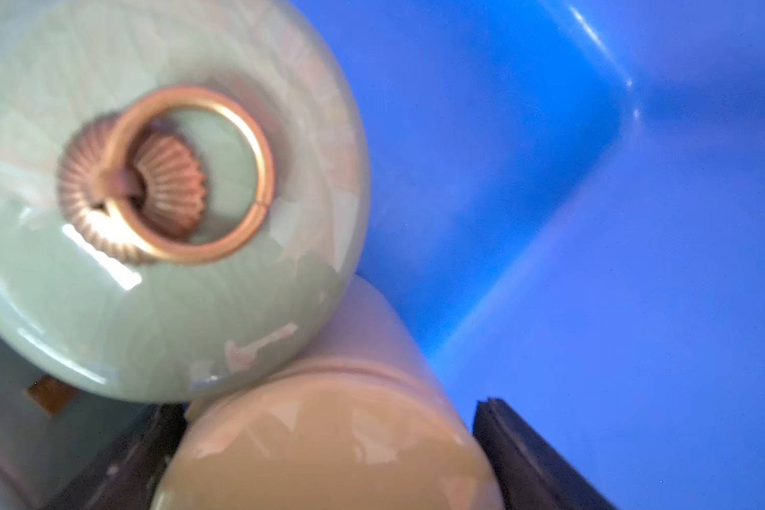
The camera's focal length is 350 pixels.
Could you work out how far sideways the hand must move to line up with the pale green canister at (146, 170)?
Left: 0.029 m.
